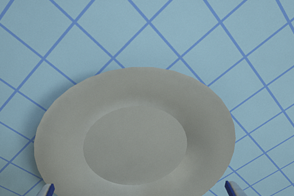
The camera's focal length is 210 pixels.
The distance from the fingertips to the plate at (134, 142) is 0.04 m.
